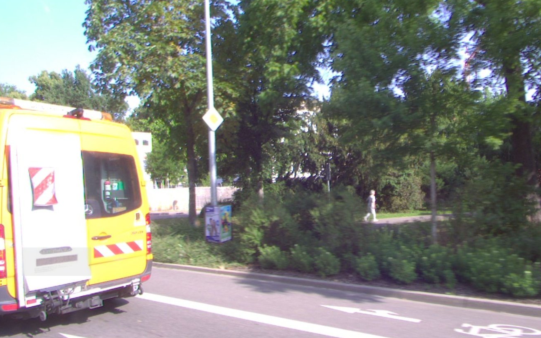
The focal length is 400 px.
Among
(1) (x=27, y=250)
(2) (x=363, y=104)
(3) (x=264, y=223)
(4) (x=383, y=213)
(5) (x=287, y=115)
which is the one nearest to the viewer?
(1) (x=27, y=250)

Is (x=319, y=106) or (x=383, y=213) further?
(x=383, y=213)

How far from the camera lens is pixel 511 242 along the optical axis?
710 centimetres

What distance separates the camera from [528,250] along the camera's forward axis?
726 centimetres

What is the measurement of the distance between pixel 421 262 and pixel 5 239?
5.96 metres

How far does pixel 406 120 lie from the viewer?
7.84 m

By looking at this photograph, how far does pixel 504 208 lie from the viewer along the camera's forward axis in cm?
810

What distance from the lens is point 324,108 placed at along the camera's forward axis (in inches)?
359

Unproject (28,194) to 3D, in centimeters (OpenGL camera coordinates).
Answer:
(-251, -27, -458)

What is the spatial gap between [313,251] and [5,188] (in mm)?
5340

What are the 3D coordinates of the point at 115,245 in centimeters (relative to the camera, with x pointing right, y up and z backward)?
(-194, -94, -534)

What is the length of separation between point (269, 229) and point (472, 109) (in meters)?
5.65

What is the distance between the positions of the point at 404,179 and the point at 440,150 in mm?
17620

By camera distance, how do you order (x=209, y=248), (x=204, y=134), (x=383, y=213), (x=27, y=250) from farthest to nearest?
1. (x=383, y=213)
2. (x=204, y=134)
3. (x=209, y=248)
4. (x=27, y=250)

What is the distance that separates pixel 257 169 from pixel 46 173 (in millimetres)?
18453

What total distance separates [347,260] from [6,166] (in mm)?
5392

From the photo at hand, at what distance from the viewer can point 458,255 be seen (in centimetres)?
708

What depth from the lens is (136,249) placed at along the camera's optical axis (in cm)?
559

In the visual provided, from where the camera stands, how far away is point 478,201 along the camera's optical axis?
7246 millimetres

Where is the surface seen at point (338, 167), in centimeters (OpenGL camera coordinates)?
(487, 13, -2852)

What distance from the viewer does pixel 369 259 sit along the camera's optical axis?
22.8 feet

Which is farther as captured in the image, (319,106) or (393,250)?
(319,106)
